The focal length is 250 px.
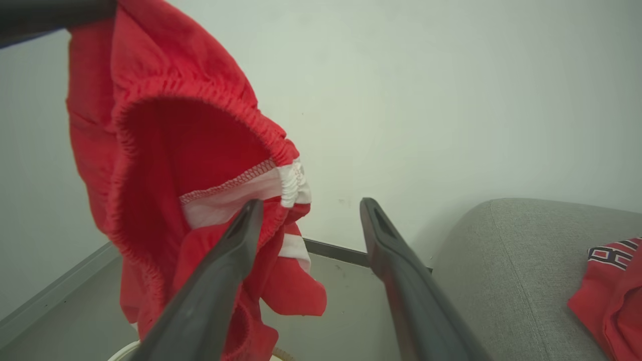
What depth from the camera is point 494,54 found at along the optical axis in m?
0.38

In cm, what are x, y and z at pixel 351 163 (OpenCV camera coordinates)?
(6.9, -8.3, 56.3)

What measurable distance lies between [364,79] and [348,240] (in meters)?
0.40

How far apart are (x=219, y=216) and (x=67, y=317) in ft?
2.52

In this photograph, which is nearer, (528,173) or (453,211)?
(528,173)

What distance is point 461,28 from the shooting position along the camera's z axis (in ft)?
1.25

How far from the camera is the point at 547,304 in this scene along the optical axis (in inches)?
9.64

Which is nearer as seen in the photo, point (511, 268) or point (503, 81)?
point (511, 268)

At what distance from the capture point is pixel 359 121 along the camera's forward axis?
0.51 meters

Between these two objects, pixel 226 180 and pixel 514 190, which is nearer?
pixel 226 180

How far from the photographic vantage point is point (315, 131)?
55.4 centimetres

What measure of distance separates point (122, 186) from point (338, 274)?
25.34 inches

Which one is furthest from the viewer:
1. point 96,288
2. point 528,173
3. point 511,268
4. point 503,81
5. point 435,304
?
point 96,288

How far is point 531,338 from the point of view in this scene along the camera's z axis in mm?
229

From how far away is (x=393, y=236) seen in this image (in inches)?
3.47

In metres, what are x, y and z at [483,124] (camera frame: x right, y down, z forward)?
(0.291, -0.135, 0.435)

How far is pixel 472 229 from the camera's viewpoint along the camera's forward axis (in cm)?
40.8

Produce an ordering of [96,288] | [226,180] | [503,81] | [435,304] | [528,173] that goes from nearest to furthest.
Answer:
[435,304], [226,180], [503,81], [528,173], [96,288]

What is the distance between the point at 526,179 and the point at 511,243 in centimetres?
20.2

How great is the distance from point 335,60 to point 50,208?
2.425ft

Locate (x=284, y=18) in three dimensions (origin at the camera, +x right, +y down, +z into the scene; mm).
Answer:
(-72, -346, 462)

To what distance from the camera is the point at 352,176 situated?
578 mm

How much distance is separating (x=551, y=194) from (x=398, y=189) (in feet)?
0.92
